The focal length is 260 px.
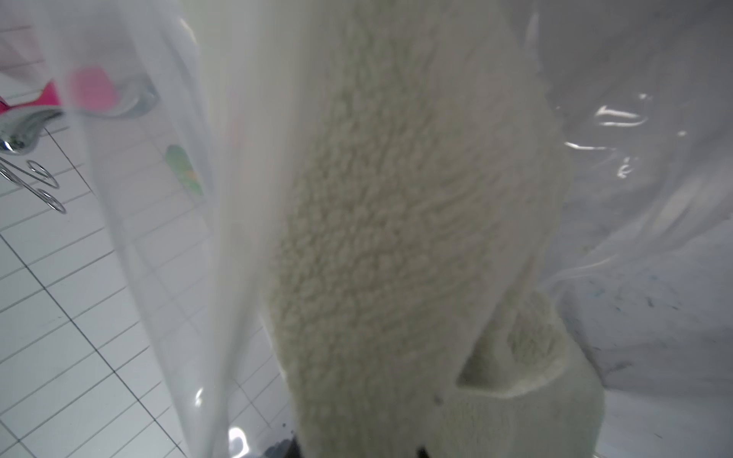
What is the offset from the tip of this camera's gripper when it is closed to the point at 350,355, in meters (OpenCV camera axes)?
(-0.003, -0.023, -0.036)

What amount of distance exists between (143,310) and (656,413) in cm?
75.1

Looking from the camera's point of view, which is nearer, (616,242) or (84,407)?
(616,242)

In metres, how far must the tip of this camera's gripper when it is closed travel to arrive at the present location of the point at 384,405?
0.040

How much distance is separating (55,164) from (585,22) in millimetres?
937

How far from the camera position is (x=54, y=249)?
57.6cm

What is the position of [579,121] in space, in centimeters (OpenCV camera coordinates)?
(9.5, -4.3, 11.0)

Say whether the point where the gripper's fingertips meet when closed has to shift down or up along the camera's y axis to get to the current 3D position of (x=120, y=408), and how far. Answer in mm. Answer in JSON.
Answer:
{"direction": "down", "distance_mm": 340}

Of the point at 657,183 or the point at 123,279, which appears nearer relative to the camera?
the point at 657,183

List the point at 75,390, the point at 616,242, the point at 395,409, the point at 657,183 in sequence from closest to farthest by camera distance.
the point at 395,409 → the point at 657,183 → the point at 616,242 → the point at 75,390

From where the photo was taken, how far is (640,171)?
0.104 meters

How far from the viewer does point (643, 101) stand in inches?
3.70

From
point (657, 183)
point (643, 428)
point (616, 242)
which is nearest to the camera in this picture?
point (657, 183)

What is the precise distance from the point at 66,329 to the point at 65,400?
0.462 ft

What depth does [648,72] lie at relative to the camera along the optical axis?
90 mm

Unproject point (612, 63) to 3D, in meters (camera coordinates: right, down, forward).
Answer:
(0.094, -0.057, 0.094)

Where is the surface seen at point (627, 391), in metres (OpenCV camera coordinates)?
(0.163, 0.092, 0.155)

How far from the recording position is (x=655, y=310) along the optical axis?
124mm

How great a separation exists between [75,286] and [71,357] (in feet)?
0.477

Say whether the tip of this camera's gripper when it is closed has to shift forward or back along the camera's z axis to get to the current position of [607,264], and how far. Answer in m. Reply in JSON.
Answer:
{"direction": "forward", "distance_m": 0.034}

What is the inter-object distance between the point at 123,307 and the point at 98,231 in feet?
0.600

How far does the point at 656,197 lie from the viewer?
0.104m

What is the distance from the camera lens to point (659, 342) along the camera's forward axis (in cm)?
12.9

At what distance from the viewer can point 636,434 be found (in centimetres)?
16.6

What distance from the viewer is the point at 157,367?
64.2 centimetres

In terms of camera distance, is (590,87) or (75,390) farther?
(75,390)
